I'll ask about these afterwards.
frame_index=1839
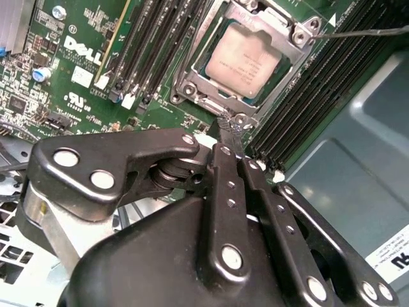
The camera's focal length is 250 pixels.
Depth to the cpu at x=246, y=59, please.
About 17.4 cm
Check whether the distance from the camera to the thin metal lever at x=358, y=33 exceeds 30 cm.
Nope
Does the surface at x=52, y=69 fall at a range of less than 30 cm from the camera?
Yep
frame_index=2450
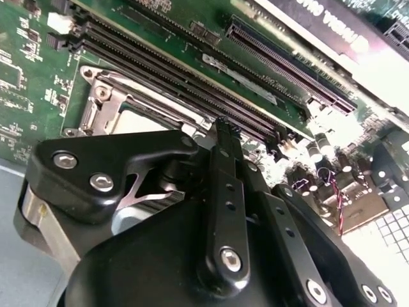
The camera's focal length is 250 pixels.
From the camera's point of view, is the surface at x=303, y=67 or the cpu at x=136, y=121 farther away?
The cpu at x=136, y=121
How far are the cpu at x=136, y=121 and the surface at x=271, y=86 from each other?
About 8.8 cm
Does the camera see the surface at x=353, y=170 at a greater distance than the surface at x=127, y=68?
Yep
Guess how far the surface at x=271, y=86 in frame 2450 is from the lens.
About 15.1 cm
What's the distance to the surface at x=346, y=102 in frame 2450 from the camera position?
About 14.5 cm
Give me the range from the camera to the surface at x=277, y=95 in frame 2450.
About 15.0 cm
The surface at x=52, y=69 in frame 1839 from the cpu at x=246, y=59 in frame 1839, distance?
About 13.9 cm
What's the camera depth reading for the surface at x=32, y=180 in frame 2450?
About 7.0 cm
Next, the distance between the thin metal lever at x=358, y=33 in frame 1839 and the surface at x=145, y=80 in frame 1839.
About 13.5 cm
